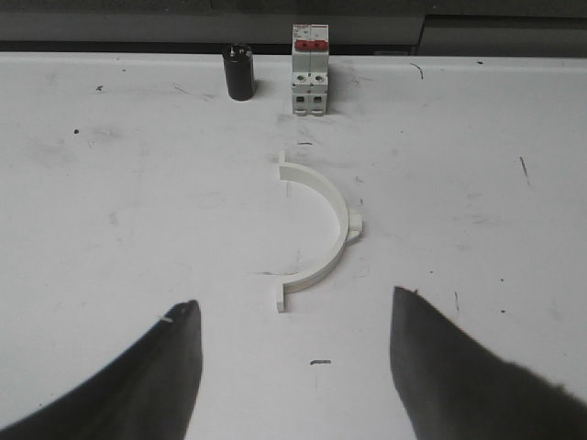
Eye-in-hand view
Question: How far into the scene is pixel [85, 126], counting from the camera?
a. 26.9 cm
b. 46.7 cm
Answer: b

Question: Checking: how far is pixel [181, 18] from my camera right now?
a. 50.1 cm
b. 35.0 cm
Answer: a

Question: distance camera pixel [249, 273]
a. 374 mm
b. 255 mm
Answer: a

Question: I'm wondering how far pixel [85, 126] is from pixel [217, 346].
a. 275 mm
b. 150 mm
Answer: a

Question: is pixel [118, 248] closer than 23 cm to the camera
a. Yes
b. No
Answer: b

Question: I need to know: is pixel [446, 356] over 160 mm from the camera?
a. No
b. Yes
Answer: a

